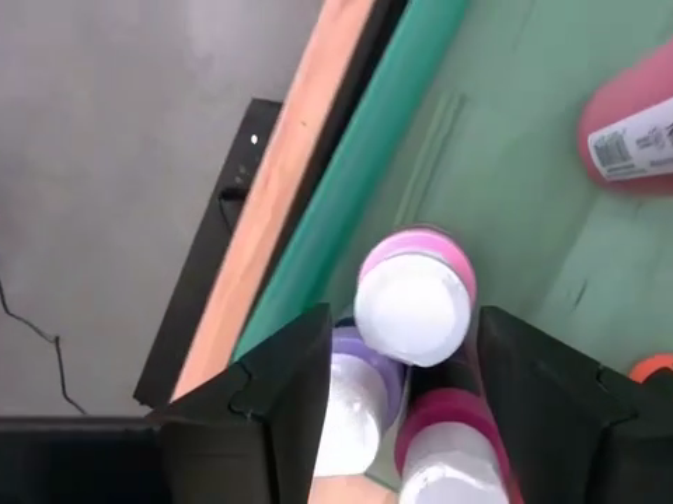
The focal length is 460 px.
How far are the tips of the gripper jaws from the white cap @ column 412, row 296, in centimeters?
1.6cm.

